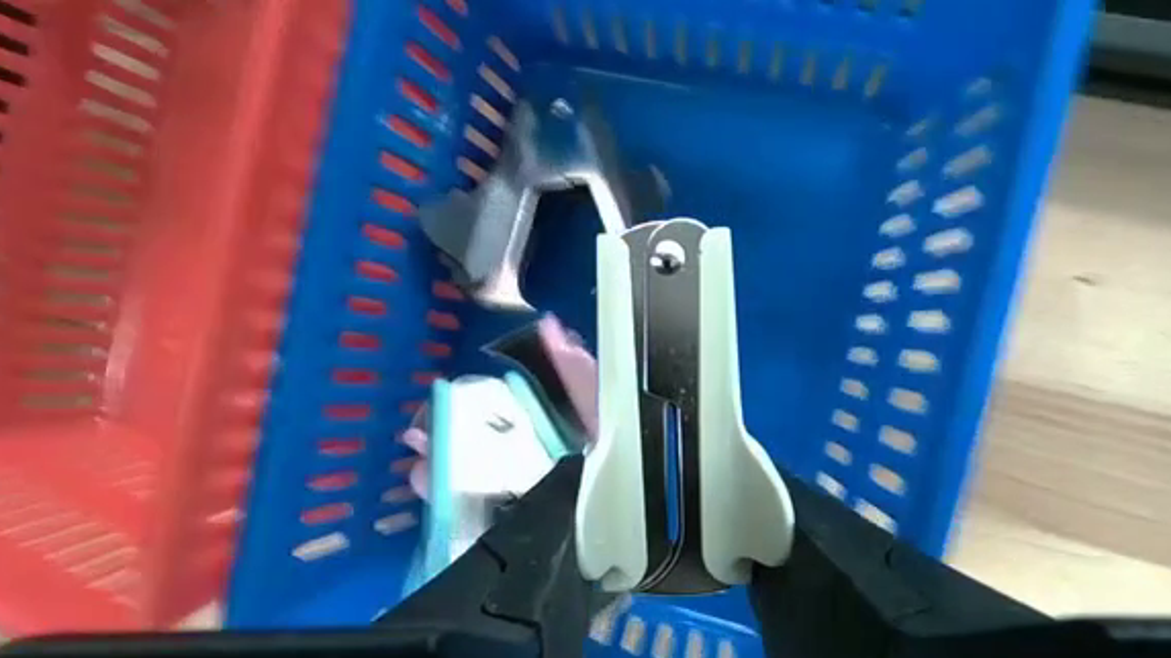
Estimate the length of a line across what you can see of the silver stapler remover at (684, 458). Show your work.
Actual size: about 5.4 cm
Edge pixels: (684, 219), (684, 593)
Size in the image = 593 - 219 = 374 px
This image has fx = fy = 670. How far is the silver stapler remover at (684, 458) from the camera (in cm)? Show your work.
Distance = focal length * actual size / size in the image = 670 * 5.4 / 374 = 9.7 cm
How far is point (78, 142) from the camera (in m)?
0.166
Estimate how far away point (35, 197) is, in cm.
16.1
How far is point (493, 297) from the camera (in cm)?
14.5
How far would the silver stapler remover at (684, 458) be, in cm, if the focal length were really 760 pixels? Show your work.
Distance = focal length * actual size / size in the image = 760 * 5.4 / 374 = 11.0 cm
